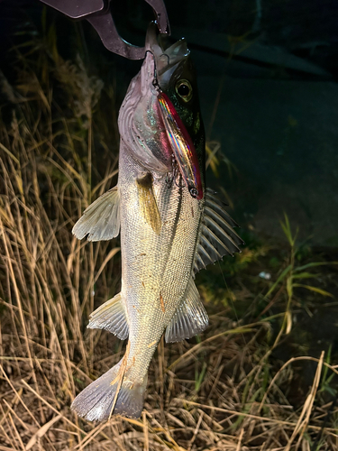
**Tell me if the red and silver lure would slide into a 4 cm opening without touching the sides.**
Yes

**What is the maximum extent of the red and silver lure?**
10.7 cm

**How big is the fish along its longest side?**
43.3 cm

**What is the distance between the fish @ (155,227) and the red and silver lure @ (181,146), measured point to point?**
11.4 cm

